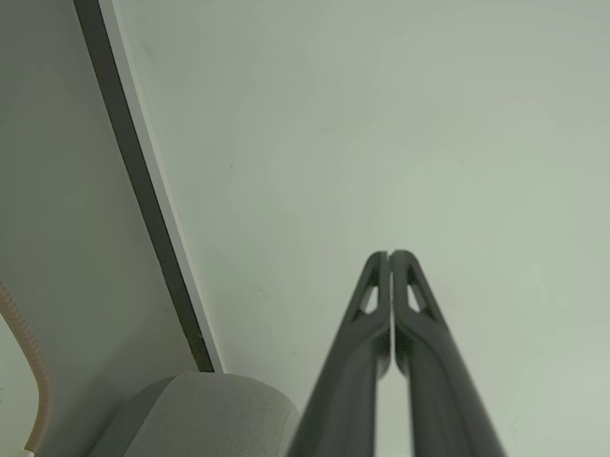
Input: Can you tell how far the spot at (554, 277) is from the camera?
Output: Roughly 70.2 cm
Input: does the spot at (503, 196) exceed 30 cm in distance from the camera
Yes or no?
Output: Yes
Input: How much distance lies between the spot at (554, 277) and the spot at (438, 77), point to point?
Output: Roughly 47.1 cm
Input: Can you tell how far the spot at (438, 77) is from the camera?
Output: Roughly 58.0 cm
